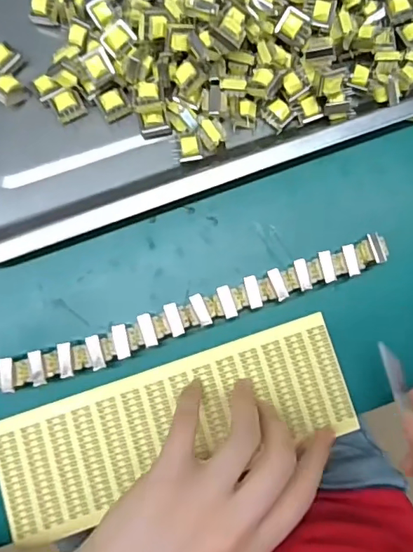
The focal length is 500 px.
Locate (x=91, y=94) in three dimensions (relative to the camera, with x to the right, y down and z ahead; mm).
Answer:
(-75, -120, 322)

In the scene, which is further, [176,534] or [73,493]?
[73,493]

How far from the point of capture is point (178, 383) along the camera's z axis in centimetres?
32.4

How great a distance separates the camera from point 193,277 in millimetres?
327

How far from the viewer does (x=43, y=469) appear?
324mm

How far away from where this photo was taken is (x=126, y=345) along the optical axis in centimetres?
30.7

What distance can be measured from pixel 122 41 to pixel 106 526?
0.273m

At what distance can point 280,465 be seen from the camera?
0.273 metres

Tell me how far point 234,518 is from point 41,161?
250 mm

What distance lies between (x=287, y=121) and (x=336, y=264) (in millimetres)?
100

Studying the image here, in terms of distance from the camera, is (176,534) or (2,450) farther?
(2,450)

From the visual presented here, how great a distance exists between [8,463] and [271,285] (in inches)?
7.46

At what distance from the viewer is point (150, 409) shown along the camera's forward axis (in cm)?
32.4

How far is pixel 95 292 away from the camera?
329mm

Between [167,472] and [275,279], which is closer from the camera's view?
[167,472]

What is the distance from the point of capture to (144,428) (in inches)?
12.74

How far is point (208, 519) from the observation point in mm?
263

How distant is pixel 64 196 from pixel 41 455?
0.532ft

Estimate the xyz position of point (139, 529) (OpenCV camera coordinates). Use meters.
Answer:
(-0.031, 0.122, 0.261)

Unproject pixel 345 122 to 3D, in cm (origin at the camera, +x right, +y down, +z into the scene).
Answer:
(9.2, -10.1, 31.1)

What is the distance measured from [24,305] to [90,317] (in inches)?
1.65
